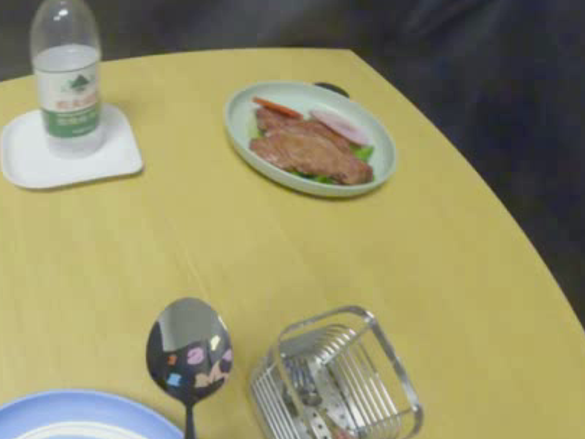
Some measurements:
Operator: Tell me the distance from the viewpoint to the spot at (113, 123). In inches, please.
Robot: Roughly 20.9 in.
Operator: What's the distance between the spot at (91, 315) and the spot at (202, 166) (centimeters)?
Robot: My estimate is 23.7 cm.
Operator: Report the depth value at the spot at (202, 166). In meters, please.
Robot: 0.524 m from the camera.
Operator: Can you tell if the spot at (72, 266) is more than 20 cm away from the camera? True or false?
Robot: True
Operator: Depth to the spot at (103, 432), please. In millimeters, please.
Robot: Depth: 282 mm.
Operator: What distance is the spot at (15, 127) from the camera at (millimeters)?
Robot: Roughly 484 mm from the viewpoint.
